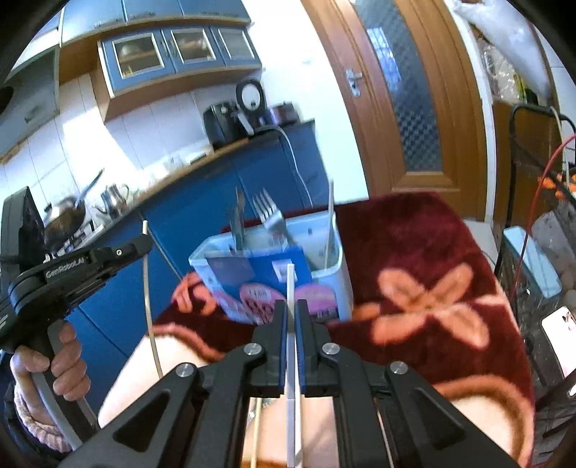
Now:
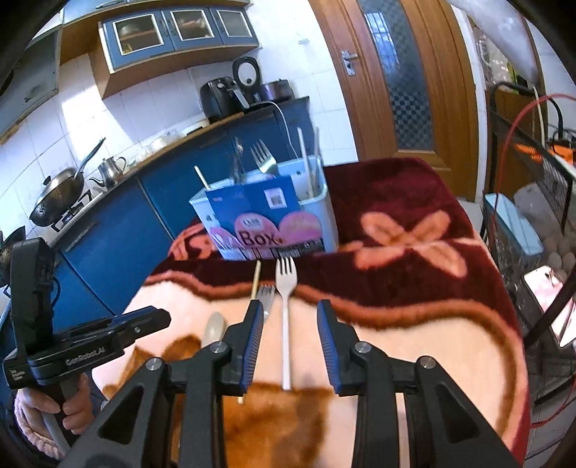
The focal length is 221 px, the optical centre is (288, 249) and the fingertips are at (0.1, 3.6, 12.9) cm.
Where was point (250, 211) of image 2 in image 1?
[256, 281]
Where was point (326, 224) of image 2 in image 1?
[342, 292]
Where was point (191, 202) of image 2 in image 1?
[191, 261]
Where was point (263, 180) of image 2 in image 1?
[270, 254]
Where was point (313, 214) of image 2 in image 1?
[328, 286]
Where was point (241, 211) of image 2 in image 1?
[246, 280]
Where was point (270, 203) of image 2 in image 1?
[278, 275]
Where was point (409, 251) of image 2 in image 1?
[431, 319]
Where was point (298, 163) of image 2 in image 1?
[309, 222]
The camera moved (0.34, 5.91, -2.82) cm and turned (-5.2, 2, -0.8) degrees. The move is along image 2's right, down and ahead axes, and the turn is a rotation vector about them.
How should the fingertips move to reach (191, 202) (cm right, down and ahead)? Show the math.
In image 1: (191, 261)
Lens distortion: too large to triangulate
Estimated depth: about 29.4 cm
Right of the camera: about -14.1 cm
Down from the camera: about -6.9 cm
Offset = (right, down, depth) - fingertips = (-14.1, -6.9, 29.4) - (0.1, 3.6, 12.9) = (-14.2, -10.5, 16.5) cm
Is that point where the fingertips would close? no
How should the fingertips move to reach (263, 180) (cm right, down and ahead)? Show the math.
In image 1: (270, 254)
Lens distortion: small
Without the rotation = (270, 254) rotated by (5.2, -2, 0.8) degrees = (262, 234)
Disparity in y = 234 - 180 = 54 px
Pixels from centre = 234 - 249 = -15 px
Depth = (focal length * move down - pixels from centre * move ahead) / disparity = (221 * 5.91 - (-15) * (-2.82)) / 54 = (1306.11 - 42.3) / 54 = 1263.81 / 54 = 23.4 cm
Right of the camera: about -2.8 cm
Down from the camera: about -7.6 cm
Offset = (right, down, depth) - fingertips = (-2.8, -7.6, 23.4) - (0.1, 3.6, 12.9) = (-2.9, -11.2, 10.5) cm
Is that point where the fingertips would close? no
